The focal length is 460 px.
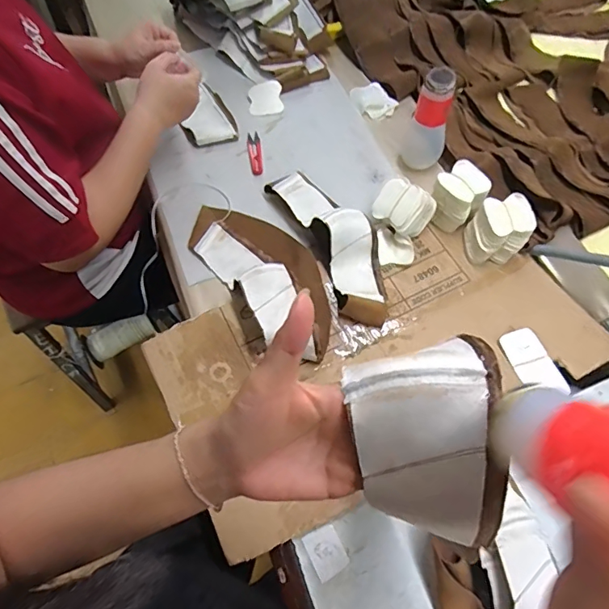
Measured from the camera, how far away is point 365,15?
36.22 inches

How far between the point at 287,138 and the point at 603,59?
62.2 centimetres

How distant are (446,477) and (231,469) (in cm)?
12.4

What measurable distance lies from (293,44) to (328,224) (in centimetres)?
43.2

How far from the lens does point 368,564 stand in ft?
1.75

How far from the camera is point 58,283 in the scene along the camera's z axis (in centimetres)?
76.9

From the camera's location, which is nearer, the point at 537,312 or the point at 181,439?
the point at 181,439

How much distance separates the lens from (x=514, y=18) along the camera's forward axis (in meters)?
0.91

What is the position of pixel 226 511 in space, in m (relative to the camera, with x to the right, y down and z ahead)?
(-0.092, 0.245, 0.545)

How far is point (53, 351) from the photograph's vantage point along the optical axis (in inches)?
41.18

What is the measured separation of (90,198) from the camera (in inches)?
25.59

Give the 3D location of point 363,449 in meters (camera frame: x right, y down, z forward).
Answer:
(0.034, 0.083, 0.266)

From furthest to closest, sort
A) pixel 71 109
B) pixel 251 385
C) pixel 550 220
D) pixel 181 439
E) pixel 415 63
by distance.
pixel 415 63 → pixel 550 220 → pixel 71 109 → pixel 181 439 → pixel 251 385

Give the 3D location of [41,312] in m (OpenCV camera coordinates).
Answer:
(-0.473, 0.015, 0.831)

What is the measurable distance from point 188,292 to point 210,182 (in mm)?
215

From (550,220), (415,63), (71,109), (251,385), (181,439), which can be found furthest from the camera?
(415,63)

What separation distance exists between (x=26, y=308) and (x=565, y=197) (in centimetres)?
93.7

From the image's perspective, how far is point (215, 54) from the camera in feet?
3.06

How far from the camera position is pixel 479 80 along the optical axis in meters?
0.87

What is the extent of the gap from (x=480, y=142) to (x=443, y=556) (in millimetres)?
654

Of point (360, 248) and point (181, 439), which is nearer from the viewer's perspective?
point (181, 439)

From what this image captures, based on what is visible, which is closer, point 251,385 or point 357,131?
point 251,385

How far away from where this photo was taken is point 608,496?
146mm
